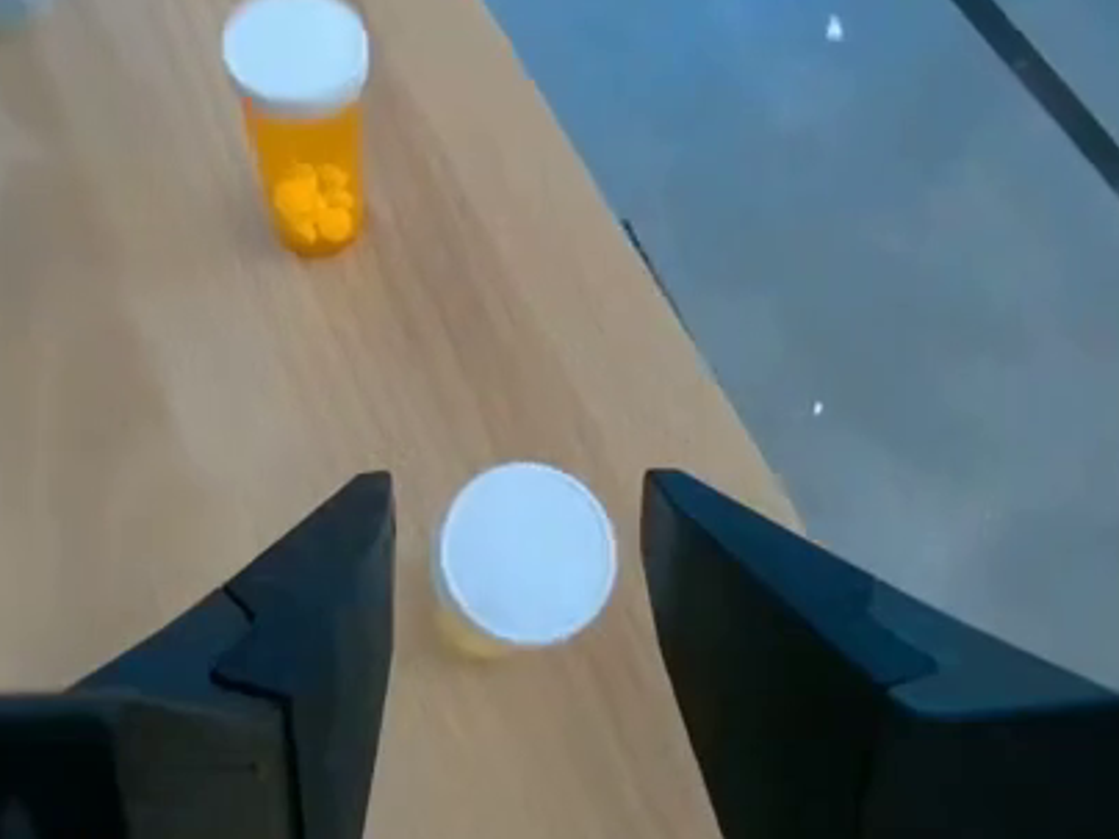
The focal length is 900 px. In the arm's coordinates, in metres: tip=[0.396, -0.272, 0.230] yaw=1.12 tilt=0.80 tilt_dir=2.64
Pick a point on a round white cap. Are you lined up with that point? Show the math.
Round white cap: pixel (524, 533)
Where the gripper would land if lowered straight down: (511, 550)
Error right in the picture ≈ 0.002 m
Error up in the picture ≈ 0.003 m
Picture right, in the arm's axes = (cos(yaw), sin(yaw)) = (cos(1.12), sin(1.12)) = (0.436, 0.900)
Picture up, in the arm's axes = (-sin(yaw), cos(yaw)) = (-0.900, 0.436)
Move = error right * picture right + error up * picture up = 0.002 * (0.436, 0.900) + 0.003 * (-0.900, 0.436) = (-0.002, 0.003) m
Target = tip + move = (0.396, -0.272) + (-0.002, 0.003) = (0.394, -0.269) m
Distance to move = sqrt((-0.002)^2 + 0.003^2) = 0.004 m
Lined up (within 0.02 m)? 0.004 < 0.02, so yes
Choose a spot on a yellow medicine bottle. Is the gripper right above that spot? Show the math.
Yellow medicine bottle: pixel (297, 34)
Where the gripper would land if lowered straight down: (511, 550)
Error right in the picture ≈ -0.036 m
Error up in the picture ≈ 0.093 m
Picture right, in the arm's axes = (cos(yaw), sin(yaw)) = (cos(1.12), sin(1.12)) = (0.436, 0.900)
Picture up, in the arm's axes = (-sin(yaw), cos(yaw)) = (-0.900, 0.436)
Move = error right * picture right + error up * picture up = -0.036 * (0.436, 0.900) + 0.093 * (-0.900, 0.436) = (-0.099, 0.008) m
Target = tip + move = (0.396, -0.272) + (-0.099, 0.008) = (0.297, -0.264) m
Distance to move = sqrt((-0.099)^2 + 0.008^2) = 0.099 m
Lined up (within 0.02 m)? 0.099 >= 0.02, so no
